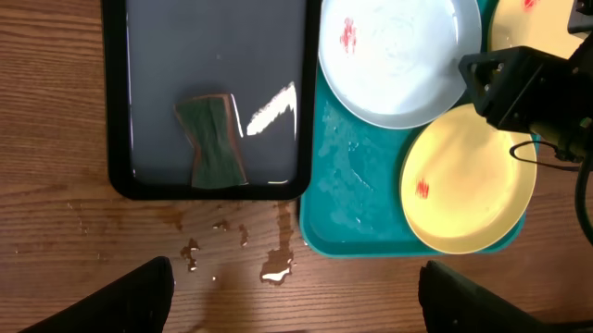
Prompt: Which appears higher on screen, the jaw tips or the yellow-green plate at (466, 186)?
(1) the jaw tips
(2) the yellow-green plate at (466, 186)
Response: 2

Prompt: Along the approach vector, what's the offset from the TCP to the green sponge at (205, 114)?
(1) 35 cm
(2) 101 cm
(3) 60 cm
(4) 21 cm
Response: 4

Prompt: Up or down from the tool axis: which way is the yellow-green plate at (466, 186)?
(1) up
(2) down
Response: 2

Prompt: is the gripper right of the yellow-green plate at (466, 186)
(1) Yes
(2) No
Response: 2

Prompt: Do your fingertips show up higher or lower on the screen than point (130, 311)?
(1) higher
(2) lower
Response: 1

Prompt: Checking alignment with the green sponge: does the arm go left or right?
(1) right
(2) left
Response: 2

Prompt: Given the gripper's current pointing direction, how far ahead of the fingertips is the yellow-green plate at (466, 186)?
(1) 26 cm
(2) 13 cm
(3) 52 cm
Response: 1

